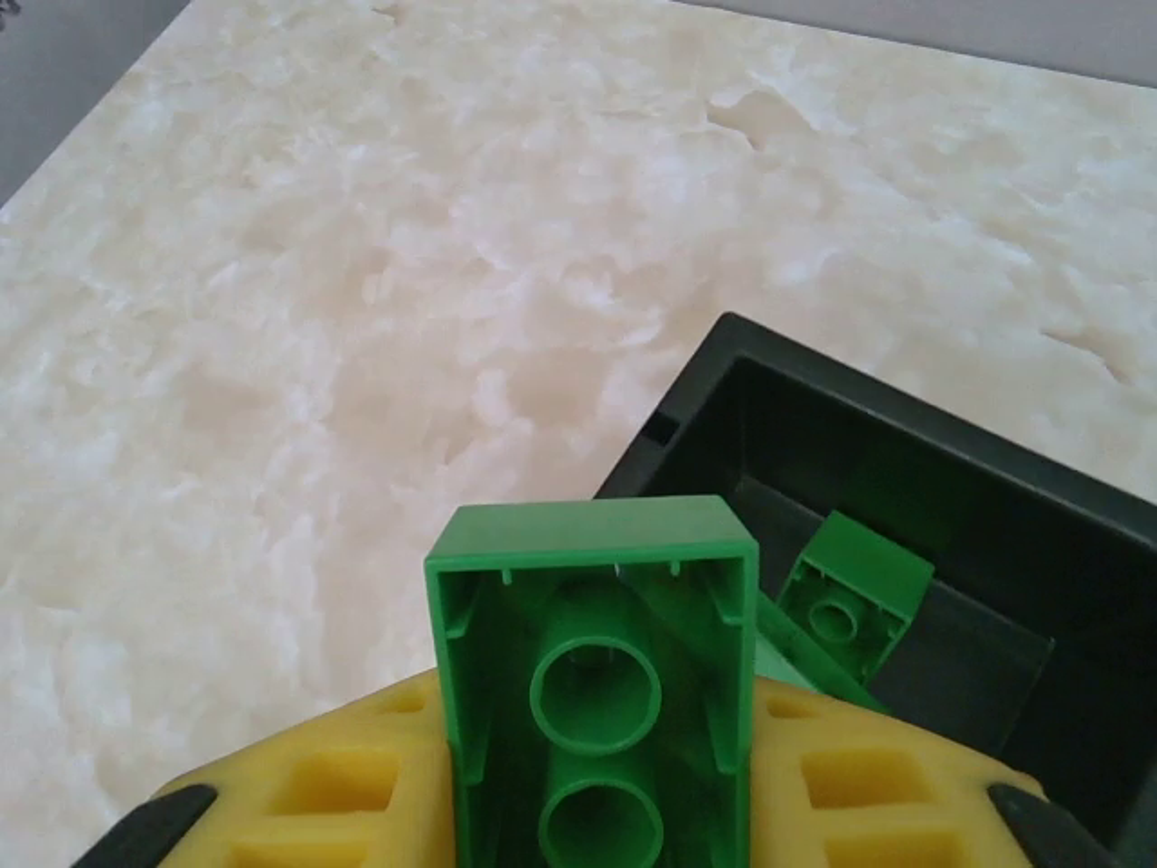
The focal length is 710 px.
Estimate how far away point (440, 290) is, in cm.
29.7
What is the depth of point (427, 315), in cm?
29.3
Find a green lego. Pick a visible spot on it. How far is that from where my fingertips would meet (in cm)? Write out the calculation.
Where the fingertips would meet: at (583, 710), depth ≈ 9.3 cm
Green lego: at (592, 619), depth ≈ 7.9 cm
Forward = object depth - fingertip depth = 7.9 - 9.3 = -1.4 cm
Right of the fingertips ≈ 0.1 cm
Down from the fingertips ≈ -1.6 cm
Distance = √(forward² + right² + down²) = √((-1.4)² + 0.1² + (-1.6)²) = 2.1 cm
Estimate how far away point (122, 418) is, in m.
0.309
